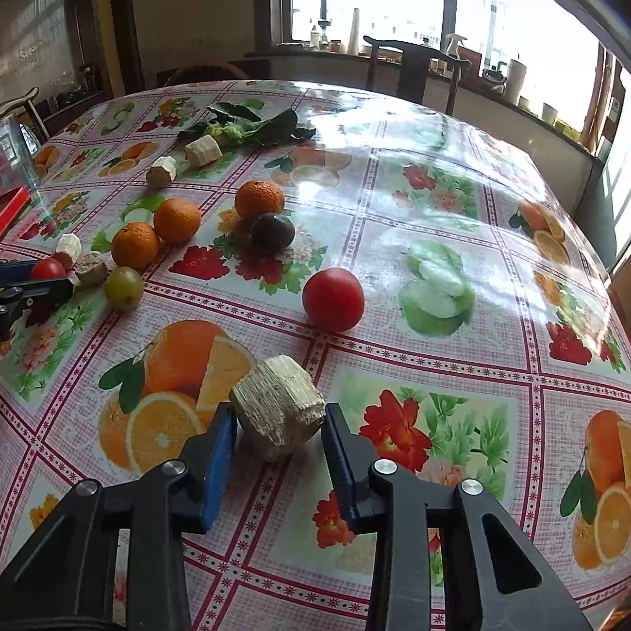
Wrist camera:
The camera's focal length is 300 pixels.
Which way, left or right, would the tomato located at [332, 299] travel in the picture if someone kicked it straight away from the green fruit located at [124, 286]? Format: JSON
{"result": "right"}
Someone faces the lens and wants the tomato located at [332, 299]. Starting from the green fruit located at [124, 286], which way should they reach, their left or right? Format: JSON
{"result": "left"}
